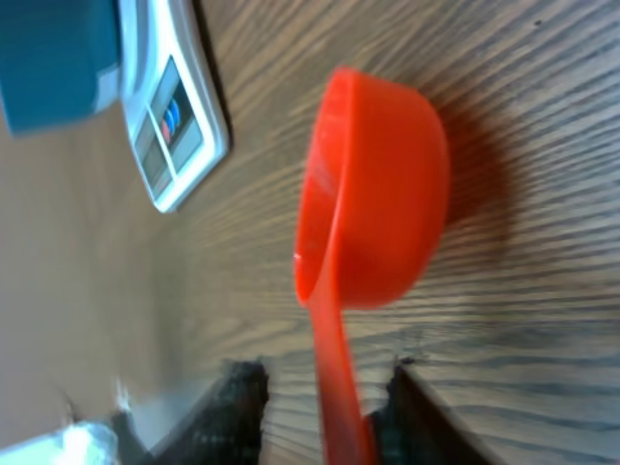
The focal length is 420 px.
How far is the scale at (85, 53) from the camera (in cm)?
23.6
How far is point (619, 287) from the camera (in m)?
0.092
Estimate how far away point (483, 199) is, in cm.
11.6
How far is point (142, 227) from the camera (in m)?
0.470
